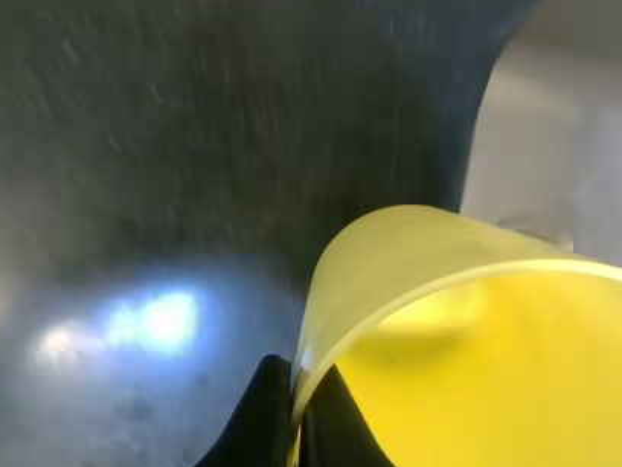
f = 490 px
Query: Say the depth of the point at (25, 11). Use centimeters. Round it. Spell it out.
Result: twelve centimetres
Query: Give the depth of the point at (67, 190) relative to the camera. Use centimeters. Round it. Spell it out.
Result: fourteen centimetres
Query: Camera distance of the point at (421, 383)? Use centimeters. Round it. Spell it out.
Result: fifteen centimetres
